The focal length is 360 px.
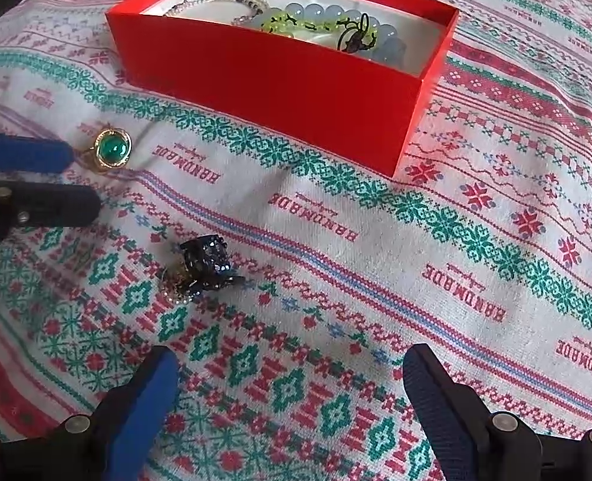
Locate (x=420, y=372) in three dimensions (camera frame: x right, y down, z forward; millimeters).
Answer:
(36, 38, 96)

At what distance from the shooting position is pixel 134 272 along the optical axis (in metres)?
0.135

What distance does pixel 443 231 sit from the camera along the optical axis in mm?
145

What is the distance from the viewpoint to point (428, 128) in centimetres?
18.1

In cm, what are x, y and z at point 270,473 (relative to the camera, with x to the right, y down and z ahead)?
(-0.7, 7.1, 9.4)

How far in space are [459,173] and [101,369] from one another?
0.176 metres

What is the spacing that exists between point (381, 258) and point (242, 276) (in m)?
0.054

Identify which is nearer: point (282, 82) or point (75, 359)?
point (75, 359)

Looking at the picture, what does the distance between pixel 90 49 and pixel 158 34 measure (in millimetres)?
105

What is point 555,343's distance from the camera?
120 millimetres

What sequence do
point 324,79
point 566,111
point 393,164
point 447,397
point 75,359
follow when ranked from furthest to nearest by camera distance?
point 566,111, point 393,164, point 324,79, point 75,359, point 447,397

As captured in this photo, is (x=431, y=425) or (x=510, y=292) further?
(x=510, y=292)

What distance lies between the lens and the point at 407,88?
120 mm

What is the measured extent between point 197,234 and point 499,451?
137 mm

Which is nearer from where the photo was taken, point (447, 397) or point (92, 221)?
point (447, 397)

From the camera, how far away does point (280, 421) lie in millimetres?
107

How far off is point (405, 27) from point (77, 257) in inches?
7.76

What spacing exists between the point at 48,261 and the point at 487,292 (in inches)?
7.68

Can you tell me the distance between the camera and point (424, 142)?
175 mm

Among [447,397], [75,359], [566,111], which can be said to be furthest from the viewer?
[566,111]

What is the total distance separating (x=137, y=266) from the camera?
0.447ft

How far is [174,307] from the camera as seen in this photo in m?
0.136

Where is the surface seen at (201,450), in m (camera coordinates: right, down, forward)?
(-0.029, 0.064, 0.096)
